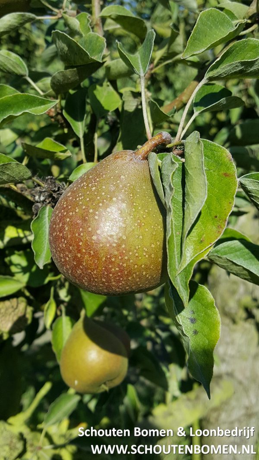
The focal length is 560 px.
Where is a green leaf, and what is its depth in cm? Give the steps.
Pixel: (206, 214)
Edge pixels: (184, 305), (213, 143)
Apparent span = sqrt((213 - 184)^2 + (305 - 143)^2) = 165 px
Real span ≈ 8.3 cm
Depth = focal length * real span / apparent span = 560 * 8.3 / 165 = 28.2 cm
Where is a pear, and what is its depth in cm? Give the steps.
Pixel: (111, 226)
Edge pixels: (97, 293), (128, 151)
Apparent span = sqrt((128 - 97)^2 + (293 - 151)^2) = 145 px
Real span ≈ 8.3 cm
Depth = focal length * real span / apparent span = 560 * 8.3 / 145 = 32.1 cm
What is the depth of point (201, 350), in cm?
32.0
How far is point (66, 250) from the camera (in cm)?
32.2
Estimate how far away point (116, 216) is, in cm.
31.0
